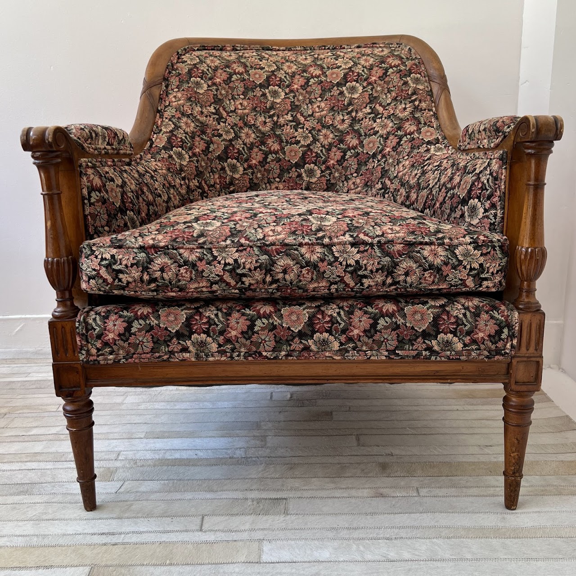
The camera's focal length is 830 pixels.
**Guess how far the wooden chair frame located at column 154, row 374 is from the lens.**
Around 120.0cm

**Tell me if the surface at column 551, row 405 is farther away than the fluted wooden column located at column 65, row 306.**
Yes

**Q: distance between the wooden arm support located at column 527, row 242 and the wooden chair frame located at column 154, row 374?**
Around 55.8cm

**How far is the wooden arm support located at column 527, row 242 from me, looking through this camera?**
Around 116.2cm

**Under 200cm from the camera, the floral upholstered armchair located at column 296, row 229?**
Yes

